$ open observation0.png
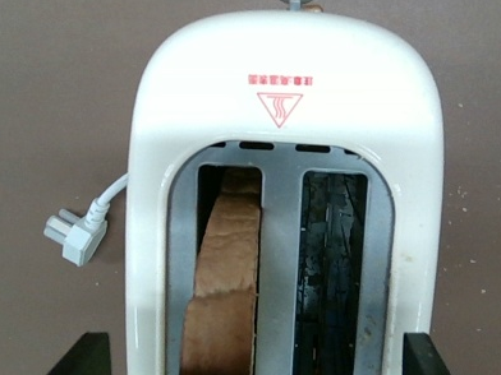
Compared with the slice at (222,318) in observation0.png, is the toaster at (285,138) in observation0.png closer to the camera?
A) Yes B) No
B
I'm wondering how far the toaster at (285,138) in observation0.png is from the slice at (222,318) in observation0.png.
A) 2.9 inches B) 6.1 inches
A
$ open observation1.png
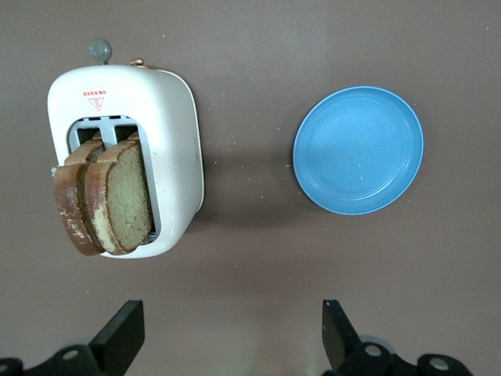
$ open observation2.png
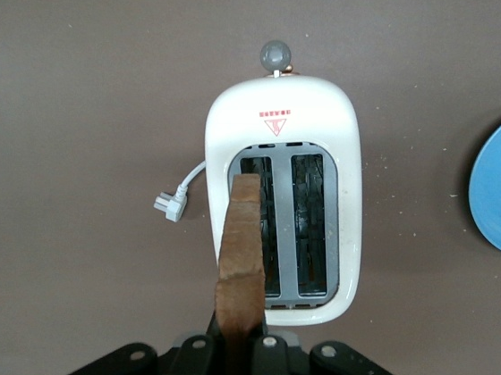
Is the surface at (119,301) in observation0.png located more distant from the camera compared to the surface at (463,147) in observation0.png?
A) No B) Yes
B
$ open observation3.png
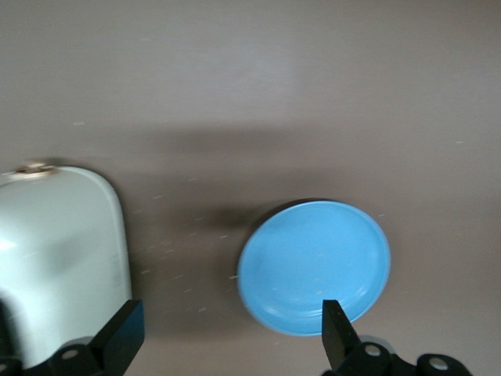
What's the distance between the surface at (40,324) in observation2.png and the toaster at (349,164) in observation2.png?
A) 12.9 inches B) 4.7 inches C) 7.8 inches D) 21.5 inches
D
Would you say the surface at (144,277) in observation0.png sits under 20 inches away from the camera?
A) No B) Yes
B
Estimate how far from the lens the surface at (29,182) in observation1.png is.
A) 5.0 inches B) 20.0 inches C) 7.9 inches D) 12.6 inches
B
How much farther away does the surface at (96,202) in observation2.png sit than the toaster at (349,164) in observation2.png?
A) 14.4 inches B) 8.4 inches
B
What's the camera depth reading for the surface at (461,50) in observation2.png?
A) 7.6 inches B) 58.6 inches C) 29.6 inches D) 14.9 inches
D
